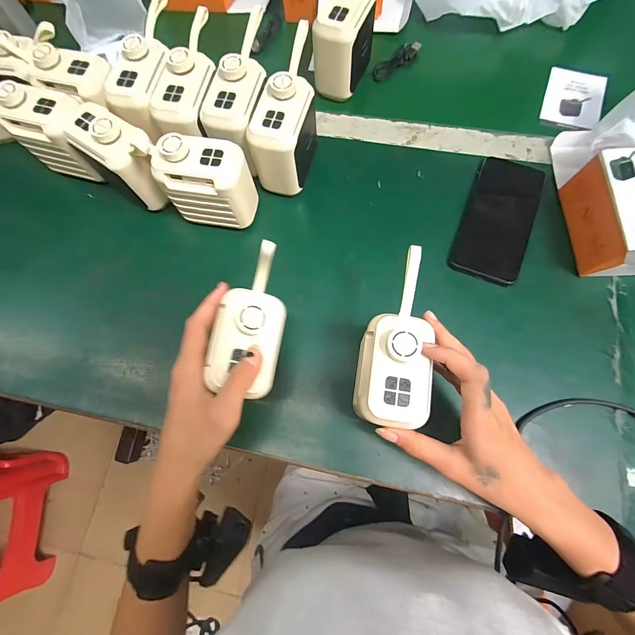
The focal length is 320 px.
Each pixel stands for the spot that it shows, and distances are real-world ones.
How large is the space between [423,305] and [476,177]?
17.0 centimetres

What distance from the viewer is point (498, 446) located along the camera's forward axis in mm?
224

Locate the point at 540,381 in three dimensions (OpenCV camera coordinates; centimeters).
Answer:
(23.5, 6.8, 33.6)

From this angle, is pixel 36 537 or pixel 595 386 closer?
pixel 595 386

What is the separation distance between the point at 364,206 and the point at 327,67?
0.180 m

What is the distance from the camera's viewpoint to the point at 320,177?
39.8 cm

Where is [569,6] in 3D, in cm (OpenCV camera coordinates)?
(33.9, -41.8, 43.0)

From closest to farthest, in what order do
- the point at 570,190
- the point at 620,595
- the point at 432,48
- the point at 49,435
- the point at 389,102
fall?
the point at 620,595 < the point at 570,190 < the point at 432,48 < the point at 389,102 < the point at 49,435

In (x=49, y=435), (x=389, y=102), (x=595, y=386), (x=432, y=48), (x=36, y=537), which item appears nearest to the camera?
(x=595, y=386)

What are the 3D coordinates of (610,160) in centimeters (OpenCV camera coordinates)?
(29.1, -15.6, 31.8)

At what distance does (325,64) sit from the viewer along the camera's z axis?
15.67 inches

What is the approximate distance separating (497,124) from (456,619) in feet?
2.397

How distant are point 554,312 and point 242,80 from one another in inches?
16.22

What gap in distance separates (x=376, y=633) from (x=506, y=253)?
0.358 metres

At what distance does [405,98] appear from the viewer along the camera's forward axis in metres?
0.602

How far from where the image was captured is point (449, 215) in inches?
14.88

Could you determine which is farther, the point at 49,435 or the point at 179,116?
the point at 49,435

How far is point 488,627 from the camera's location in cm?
18.6

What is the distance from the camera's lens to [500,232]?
1.209 feet

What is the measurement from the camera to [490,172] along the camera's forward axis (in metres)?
0.390

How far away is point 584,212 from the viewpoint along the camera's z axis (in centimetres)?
34.1

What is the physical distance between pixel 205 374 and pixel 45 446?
4.252 feet
